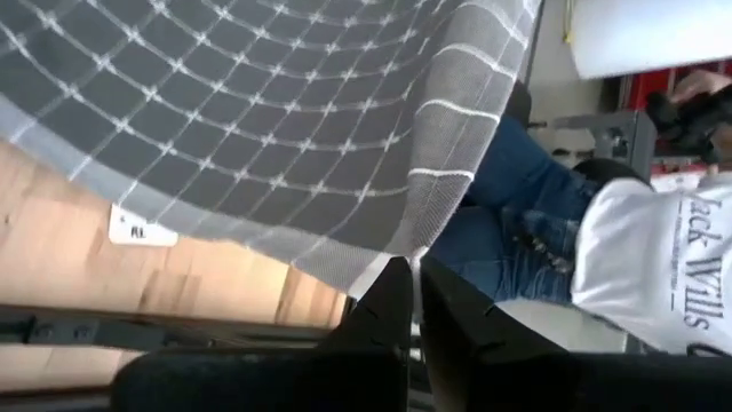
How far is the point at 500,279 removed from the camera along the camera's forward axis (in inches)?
32.78

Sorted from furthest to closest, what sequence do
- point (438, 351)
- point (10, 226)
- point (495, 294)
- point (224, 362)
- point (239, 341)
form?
point (495, 294)
point (239, 341)
point (10, 226)
point (438, 351)
point (224, 362)

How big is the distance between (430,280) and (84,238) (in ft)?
0.938

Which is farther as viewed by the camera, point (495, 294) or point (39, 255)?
point (495, 294)

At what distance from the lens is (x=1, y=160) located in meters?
0.231

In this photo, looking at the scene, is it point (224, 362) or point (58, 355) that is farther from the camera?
point (58, 355)

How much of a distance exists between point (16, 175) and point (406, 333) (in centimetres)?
29.4

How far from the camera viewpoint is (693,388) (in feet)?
0.111

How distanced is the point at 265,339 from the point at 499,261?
60.2 centimetres

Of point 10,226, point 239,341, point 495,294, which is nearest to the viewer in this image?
point 10,226

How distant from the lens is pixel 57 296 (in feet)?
0.845

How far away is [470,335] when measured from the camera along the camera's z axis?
0.197ft

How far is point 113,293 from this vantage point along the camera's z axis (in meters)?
0.282

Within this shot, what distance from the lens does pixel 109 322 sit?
0.258 m

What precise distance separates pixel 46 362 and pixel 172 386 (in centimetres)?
31.0

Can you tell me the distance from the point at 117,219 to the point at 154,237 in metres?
0.031

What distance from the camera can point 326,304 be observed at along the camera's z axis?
1.456 feet

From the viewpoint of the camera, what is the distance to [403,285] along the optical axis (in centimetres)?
8.1

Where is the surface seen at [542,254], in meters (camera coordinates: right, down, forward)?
(0.380, 0.097, 0.808)

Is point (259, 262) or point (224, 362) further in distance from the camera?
point (259, 262)

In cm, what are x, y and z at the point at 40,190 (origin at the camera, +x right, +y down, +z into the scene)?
(-22.0, -1.3, 24.5)

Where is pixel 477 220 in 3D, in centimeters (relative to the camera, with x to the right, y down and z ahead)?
(24.6, 2.3, 84.1)

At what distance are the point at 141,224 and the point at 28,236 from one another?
0.067 m
